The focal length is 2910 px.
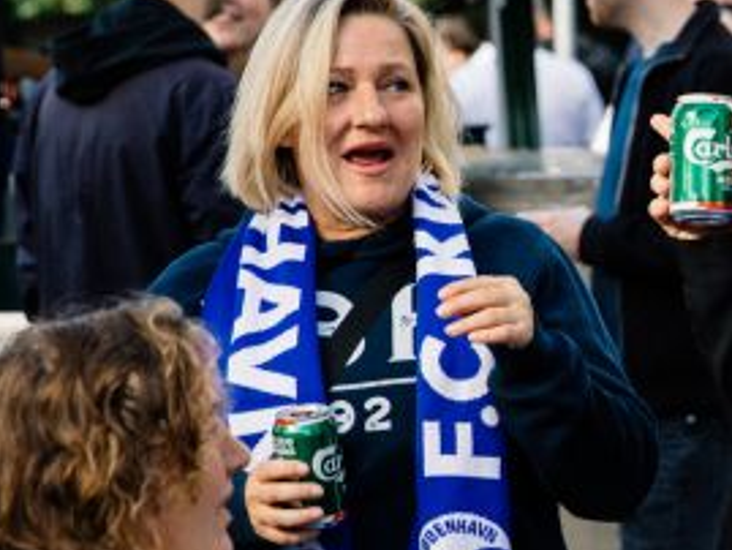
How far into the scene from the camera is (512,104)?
9.52m

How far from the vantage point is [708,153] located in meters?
4.27

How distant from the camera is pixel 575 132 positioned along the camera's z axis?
12.0 meters

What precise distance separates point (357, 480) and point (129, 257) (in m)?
2.66

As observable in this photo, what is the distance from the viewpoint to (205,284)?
4785 millimetres

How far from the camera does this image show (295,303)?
453cm

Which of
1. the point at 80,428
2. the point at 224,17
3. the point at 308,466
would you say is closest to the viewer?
the point at 80,428

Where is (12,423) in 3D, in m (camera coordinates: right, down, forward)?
(-0.40, 0.17, 3.27)

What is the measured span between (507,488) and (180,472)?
1.24 m

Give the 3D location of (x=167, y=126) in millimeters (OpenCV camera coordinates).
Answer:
(-476, -355, 6976)

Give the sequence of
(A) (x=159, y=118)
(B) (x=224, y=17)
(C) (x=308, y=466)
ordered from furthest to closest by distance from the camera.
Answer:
(B) (x=224, y=17) → (A) (x=159, y=118) → (C) (x=308, y=466)

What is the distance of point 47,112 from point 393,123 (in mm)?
2803

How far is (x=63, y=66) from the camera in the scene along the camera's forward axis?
713 centimetres

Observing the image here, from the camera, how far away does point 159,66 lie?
7.06 meters

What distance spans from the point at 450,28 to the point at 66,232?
7403mm

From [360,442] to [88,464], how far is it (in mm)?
1262

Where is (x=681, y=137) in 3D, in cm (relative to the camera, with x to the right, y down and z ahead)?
(46, -20, 429)

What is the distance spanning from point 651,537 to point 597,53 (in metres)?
12.2

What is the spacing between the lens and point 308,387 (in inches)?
176

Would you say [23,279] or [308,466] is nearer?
[308,466]

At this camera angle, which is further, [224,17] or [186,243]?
[224,17]

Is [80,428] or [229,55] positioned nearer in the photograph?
[80,428]

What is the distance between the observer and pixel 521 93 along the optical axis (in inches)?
375
